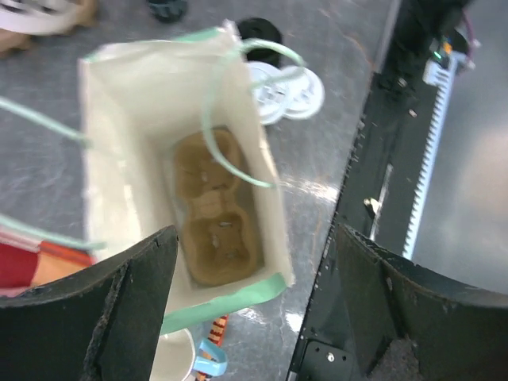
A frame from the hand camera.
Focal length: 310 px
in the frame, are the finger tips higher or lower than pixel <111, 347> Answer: Higher
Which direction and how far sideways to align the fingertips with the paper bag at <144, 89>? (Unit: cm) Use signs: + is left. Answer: +11
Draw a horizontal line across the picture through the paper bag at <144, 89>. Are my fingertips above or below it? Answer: Below
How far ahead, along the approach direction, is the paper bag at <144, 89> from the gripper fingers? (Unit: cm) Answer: 19
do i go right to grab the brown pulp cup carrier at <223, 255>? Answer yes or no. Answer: No
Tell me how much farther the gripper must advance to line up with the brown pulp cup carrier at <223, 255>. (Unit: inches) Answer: 6
